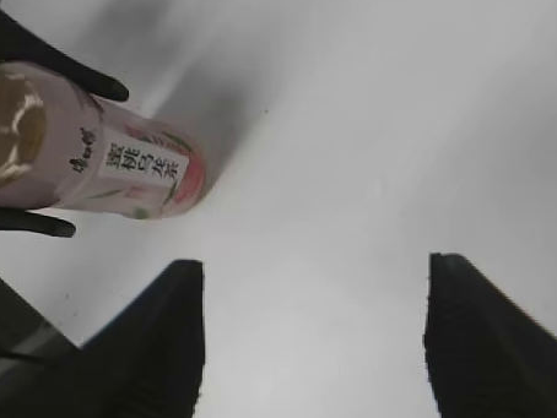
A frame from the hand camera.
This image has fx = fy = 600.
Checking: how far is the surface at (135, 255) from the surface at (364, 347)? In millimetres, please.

They're about 166 mm apart.

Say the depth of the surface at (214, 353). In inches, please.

15.8 in.

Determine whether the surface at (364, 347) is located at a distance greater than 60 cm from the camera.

nope

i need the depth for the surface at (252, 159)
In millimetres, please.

About 404 mm from the camera.

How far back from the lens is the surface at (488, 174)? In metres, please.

Maybe 0.362 m.

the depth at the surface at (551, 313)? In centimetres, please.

It's roughly 34.9 cm from the lens.

